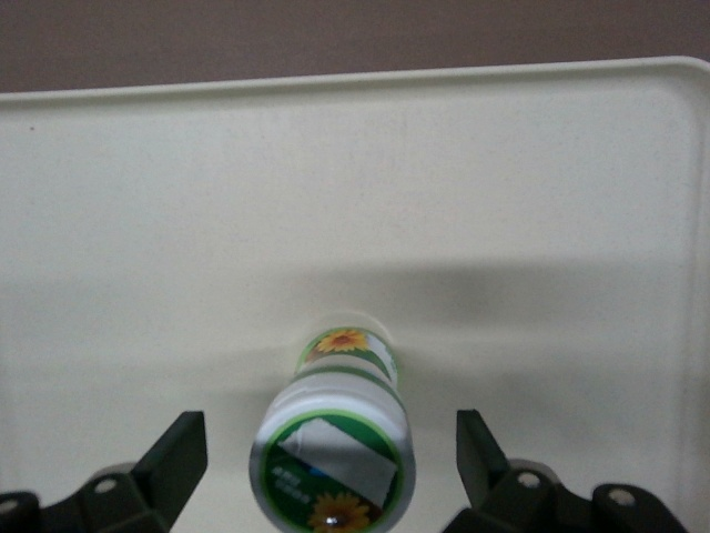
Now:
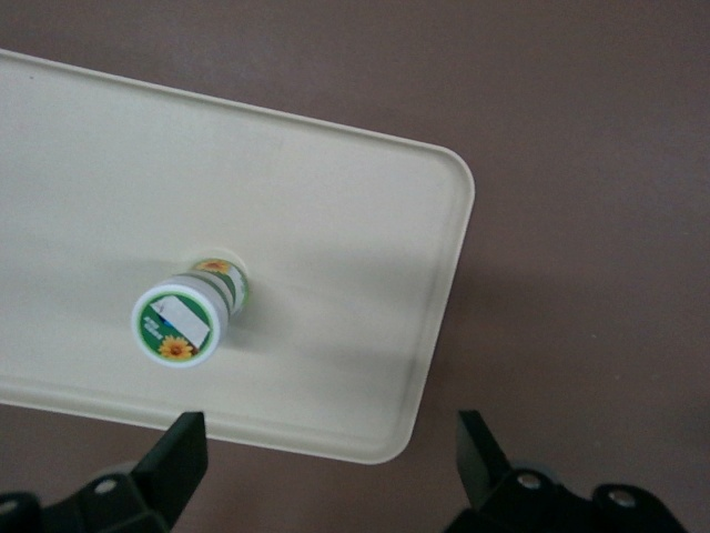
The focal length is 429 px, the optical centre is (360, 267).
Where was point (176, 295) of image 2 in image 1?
[323, 417]
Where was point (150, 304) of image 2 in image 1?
[278, 443]
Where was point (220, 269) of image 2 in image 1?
[355, 343]
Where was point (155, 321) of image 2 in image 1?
[293, 472]
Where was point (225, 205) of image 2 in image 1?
[337, 243]
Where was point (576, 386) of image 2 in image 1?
out of view
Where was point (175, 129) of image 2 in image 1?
[242, 146]
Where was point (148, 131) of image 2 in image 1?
[202, 160]
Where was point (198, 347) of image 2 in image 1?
[380, 504]
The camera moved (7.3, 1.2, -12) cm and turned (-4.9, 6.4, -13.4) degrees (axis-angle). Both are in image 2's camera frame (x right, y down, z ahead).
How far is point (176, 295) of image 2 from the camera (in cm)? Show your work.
In image 1: (323, 417)
Lens distortion: small
Without the rotation = (323, 417) rotated by (4.9, -6.4, 13.4) degrees = (246, 362)
Parallax in x = 246 − 176 = 70 px
Pixels from centre = 246 − 360 = -114 px
Depth = (focal length × move right − pixels from centre × move ahead) / parallax = (429 × 7.3 − (-114) × (-12)) / 70 = (3131.7 − 1368) / 70 = 1763.7 / 70 = 25.2 cm
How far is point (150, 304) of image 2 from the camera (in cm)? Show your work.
In image 1: (278, 443)
Lens distortion: small
Without the rotation = (278, 443) rotated by (4.9, -6.4, 13.4) degrees = (196, 378)
Parallax in y = 378 − 304 = 74 px
Pixels from centre = 378 − 267 = 111 px
Depth = (focal length × move down − pixels from centre × move ahead) / parallax = (429 × 1.2 − 111 × (-12)) / 74 = (514.8 − (-1332)) / 74 = 1846.8 / 74 = 25.0 cm
